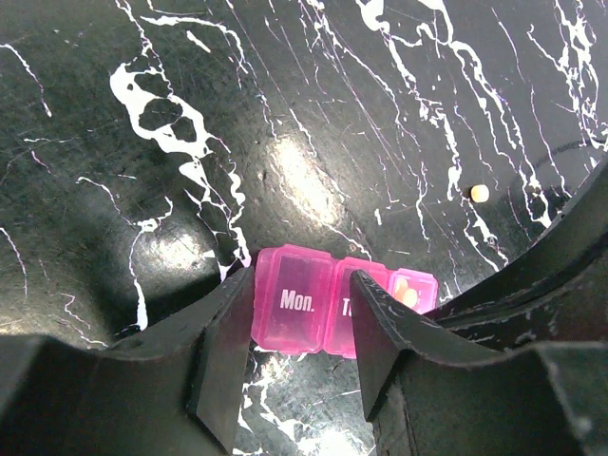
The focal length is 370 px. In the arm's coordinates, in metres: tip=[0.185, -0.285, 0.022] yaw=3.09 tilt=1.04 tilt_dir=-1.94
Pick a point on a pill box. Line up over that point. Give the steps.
Pill box: pixel (302, 329)
Where the gripper would land: (300, 279)
Gap right in the picture ≈ -0.003 m
Gap up in the picture ≈ -0.018 m
Picture right, in the arm's axes = (cos(yaw), sin(yaw)) = (cos(3.09), sin(3.09)) = (-0.999, 0.052)
Picture up, in the arm's axes = (-sin(yaw), cos(yaw)) = (-0.052, -0.999)
Move = gap right · picture right + gap up · picture up = -0.003 · (-0.999, 0.052) + (-0.018) · (-0.052, -0.999) = (0.004, 0.018) m
Goal = tip + move = (0.185, -0.285) + (0.004, 0.018) = (0.189, -0.267) m
Length of the move = √(0.004² + 0.018²) = 0.018 m
Lined up before the move (within 0.02 m)? 0.018 < 0.02, so yes
